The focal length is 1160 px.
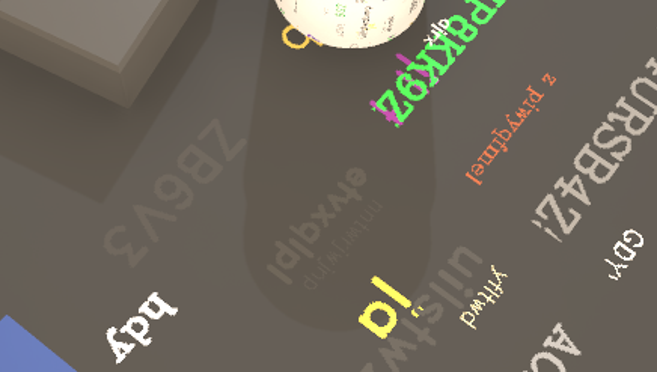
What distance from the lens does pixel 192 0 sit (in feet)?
1.726

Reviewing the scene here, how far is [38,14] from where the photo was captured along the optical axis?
19.25 inches

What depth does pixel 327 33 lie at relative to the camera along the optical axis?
516 mm

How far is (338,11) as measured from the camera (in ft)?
1.629

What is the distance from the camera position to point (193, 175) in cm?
50.2

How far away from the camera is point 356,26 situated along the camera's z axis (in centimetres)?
50.7

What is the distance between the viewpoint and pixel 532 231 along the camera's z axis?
19.65 inches

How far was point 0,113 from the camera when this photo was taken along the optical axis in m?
0.510

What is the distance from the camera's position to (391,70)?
0.528m
